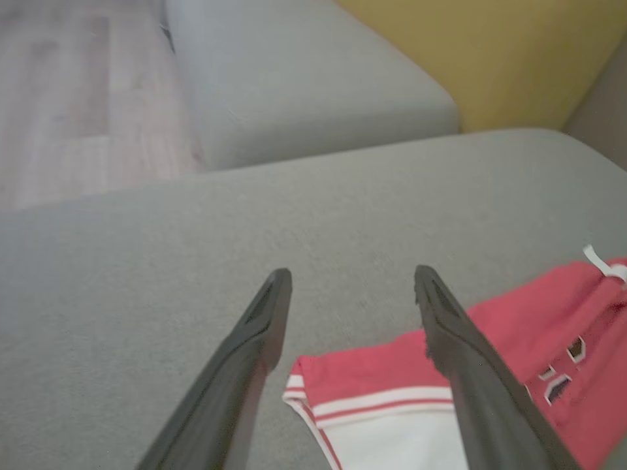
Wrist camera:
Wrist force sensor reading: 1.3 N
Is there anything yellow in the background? Yes, near the top right.
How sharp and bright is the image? The image is rather soft and blurry, with dim, even lighting.
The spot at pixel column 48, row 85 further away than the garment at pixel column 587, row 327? yes
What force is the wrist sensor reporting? 1.3 N
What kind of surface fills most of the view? It is a flat, plain grey surface that looks padded or covered in fabric.
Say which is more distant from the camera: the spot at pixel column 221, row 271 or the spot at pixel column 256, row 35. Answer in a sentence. Out of the spot at pixel column 221, row 271 and the spot at pixel column 256, row 35, the one further from the camera is the spot at pixel column 256, row 35.
